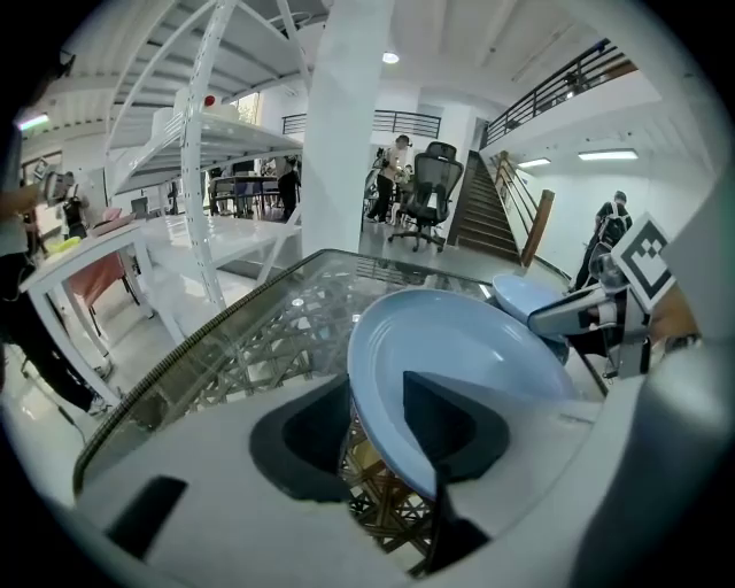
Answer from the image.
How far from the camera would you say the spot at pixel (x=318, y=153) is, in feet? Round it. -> 2
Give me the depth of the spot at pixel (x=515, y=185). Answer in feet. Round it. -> 9
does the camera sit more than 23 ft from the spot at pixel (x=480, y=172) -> Nope.
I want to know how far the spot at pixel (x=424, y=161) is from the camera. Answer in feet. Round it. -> 5
